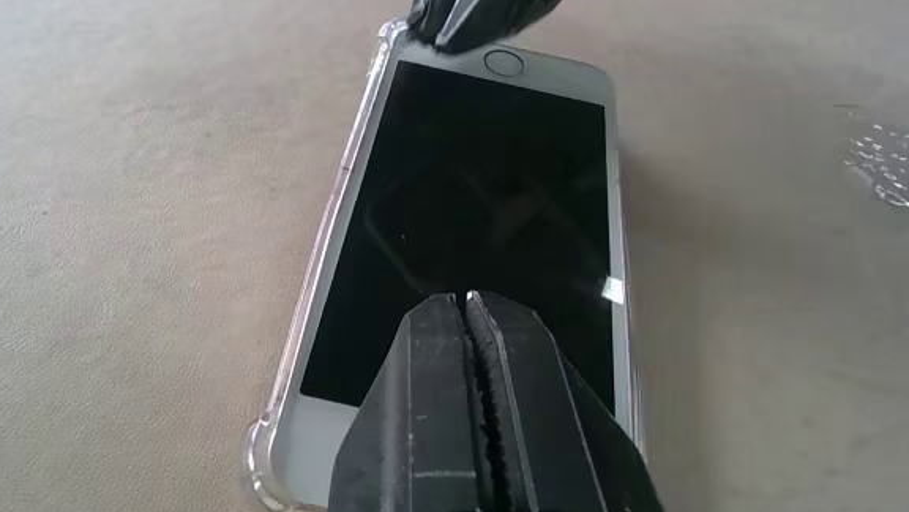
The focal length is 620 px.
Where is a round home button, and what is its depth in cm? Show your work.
Location: (507, 64)
Opposite edges: (484, 59), (524, 67)
Size in pixels = sqrt((524 - 484)**2 + (67 - 59)**2) = 41 px
Real size ~ 1.1 cm
Depth = focal length * real size / size in pixels = 620 * 1.1 / 41 = 16.6 cm
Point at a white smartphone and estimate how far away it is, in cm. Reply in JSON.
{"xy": [478, 174], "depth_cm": 14.0}
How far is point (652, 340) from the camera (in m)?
0.125
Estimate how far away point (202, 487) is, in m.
0.093
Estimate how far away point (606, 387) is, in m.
0.112
